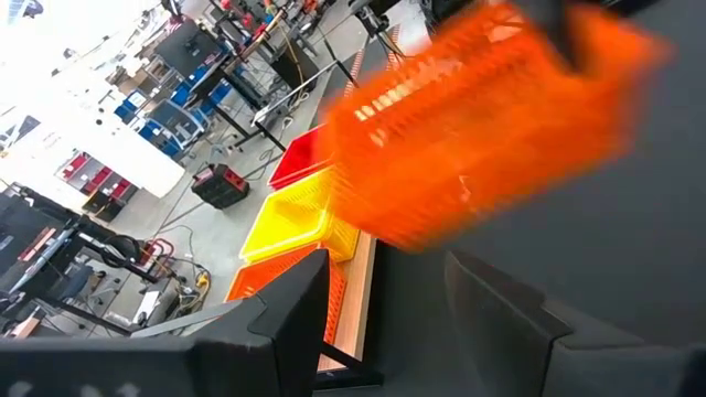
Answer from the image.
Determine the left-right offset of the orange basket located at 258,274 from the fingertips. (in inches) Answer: 5.3 in to the left to line up with the orange basket located at 258,274.
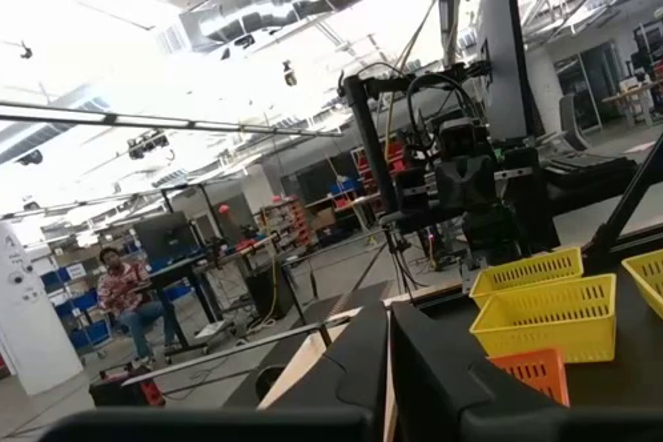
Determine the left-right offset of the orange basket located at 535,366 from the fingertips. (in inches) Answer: 6.7 in to the right to line up with the orange basket located at 535,366.
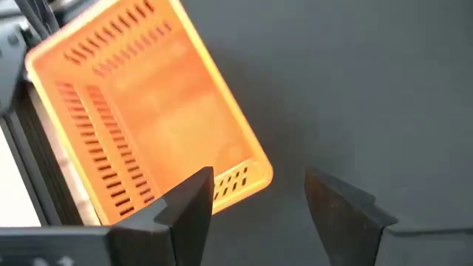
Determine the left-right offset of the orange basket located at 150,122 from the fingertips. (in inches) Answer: 3.6 in to the left to line up with the orange basket located at 150,122.
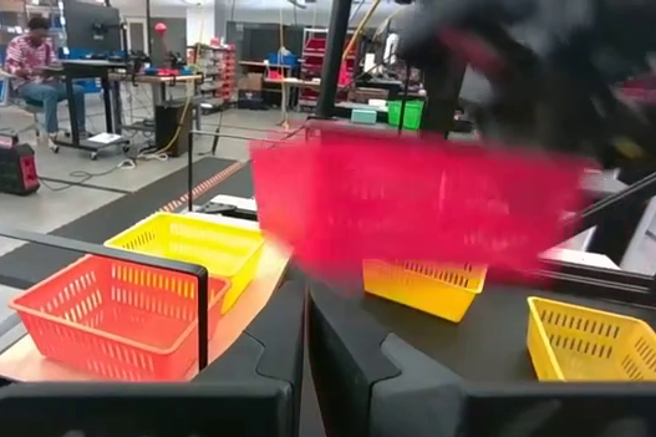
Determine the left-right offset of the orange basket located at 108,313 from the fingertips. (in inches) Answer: 7.0 in to the left to line up with the orange basket located at 108,313.
